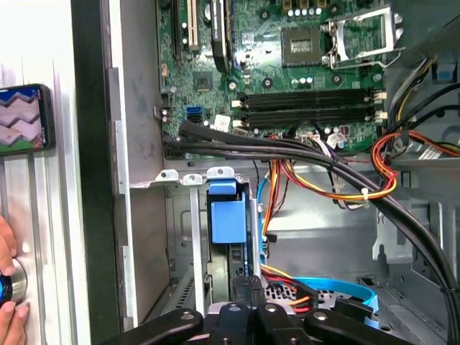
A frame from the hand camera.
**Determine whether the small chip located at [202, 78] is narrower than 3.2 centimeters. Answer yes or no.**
Yes

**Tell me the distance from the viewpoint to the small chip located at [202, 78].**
I'd say 31.8 centimeters.

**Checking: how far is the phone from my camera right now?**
Roughly 33.8 centimeters from the viewpoint.

